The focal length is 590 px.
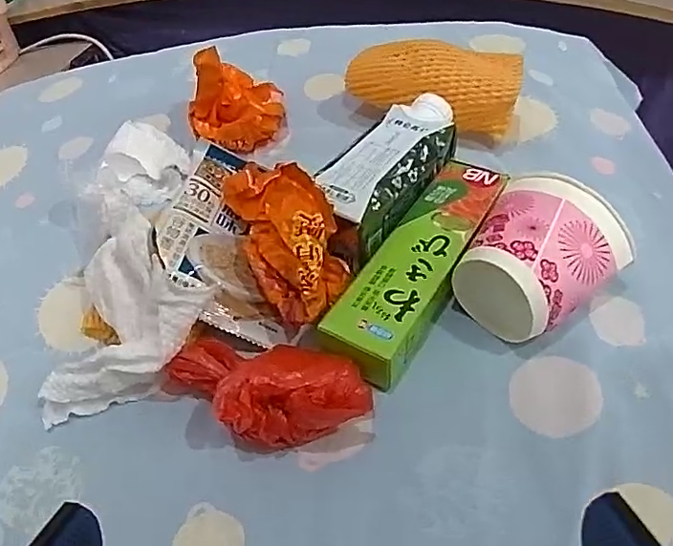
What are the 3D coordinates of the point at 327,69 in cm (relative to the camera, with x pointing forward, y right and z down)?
(49.9, -0.8, -18.1)

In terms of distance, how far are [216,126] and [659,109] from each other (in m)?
0.602

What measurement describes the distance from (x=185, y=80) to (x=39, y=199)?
0.185 m

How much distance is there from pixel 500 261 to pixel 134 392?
7.67 inches

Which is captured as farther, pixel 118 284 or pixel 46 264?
pixel 46 264

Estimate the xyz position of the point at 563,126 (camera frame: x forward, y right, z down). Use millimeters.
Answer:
(420, 174, -116)

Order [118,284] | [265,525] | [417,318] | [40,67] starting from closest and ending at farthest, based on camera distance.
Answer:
1. [265,525]
2. [417,318]
3. [118,284]
4. [40,67]

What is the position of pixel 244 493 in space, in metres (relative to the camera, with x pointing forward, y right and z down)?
(0.250, -0.042, 0.099)

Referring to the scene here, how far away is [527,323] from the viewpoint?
268 millimetres

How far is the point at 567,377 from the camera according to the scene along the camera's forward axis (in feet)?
0.903

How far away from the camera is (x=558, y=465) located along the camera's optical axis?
244 mm

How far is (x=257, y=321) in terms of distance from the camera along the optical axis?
0.299 m

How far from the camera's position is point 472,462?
0.820 ft

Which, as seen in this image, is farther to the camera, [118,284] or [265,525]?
[118,284]

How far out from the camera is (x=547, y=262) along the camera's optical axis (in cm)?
26.6

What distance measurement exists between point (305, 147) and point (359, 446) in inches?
9.30

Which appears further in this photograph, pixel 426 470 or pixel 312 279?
pixel 312 279

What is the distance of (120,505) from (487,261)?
20.7 cm

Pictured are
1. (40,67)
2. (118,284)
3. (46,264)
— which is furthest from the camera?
(40,67)

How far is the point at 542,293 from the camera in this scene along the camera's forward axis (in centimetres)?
26.1

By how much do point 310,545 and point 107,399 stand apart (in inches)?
5.24

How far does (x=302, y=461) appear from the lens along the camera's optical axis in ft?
0.848

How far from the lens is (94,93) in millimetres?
540
